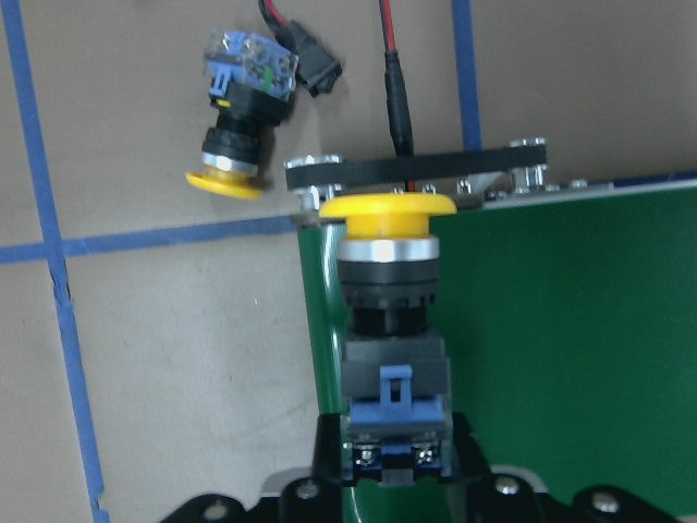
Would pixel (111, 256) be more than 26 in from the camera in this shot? No.
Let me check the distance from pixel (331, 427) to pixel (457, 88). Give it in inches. Around 7.9 in.
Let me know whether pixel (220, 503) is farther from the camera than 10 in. No.
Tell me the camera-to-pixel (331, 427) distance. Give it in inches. Around 5.8 in.
